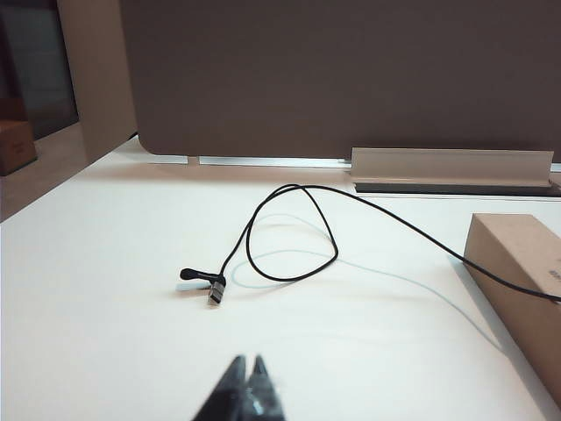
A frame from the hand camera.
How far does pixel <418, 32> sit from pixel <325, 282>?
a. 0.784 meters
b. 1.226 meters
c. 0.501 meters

c. 0.501 meters

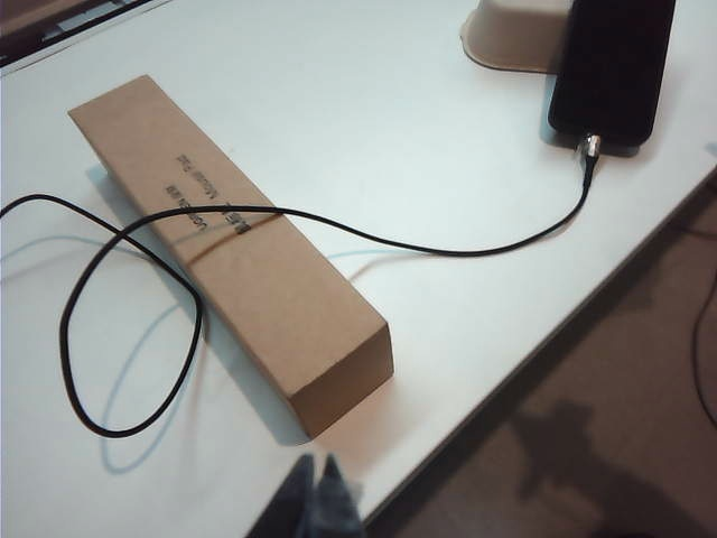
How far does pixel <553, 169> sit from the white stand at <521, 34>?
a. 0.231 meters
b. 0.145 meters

b. 0.145 meters

